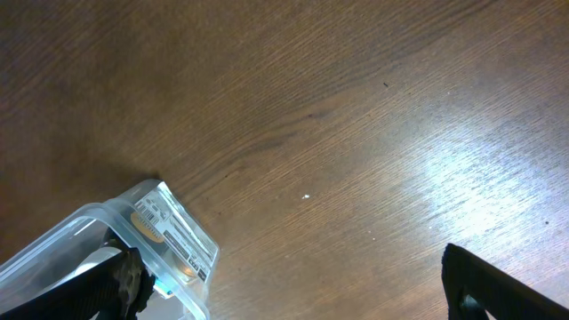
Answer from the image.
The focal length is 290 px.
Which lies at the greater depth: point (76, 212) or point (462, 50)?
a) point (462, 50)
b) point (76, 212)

a)

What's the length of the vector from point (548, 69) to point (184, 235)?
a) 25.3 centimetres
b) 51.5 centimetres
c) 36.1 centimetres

c)

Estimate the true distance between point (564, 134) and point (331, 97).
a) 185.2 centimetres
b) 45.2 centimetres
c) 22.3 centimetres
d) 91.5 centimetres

c)

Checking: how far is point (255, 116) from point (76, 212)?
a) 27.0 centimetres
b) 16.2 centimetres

b)

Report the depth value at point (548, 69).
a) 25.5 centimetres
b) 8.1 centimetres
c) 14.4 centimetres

a)

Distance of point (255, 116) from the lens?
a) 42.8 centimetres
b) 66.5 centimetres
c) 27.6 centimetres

c)

